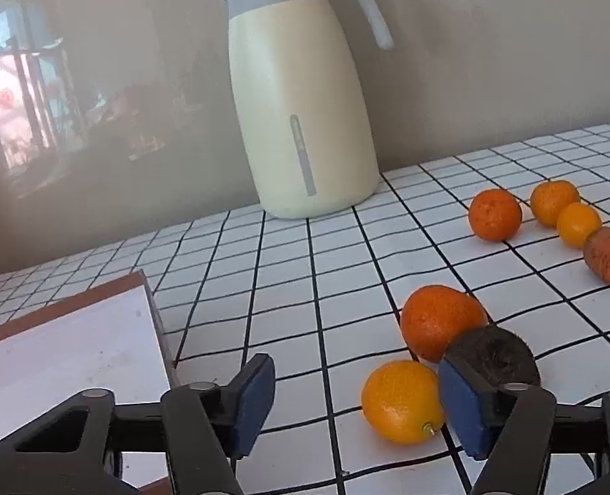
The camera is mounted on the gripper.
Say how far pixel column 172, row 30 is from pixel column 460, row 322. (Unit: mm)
506
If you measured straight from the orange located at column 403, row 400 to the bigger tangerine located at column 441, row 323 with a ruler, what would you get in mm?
47
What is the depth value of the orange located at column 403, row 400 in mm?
175
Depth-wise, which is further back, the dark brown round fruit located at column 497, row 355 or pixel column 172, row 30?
pixel column 172, row 30
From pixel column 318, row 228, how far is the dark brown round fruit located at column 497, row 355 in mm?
290
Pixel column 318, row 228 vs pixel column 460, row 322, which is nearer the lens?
pixel column 460, row 322
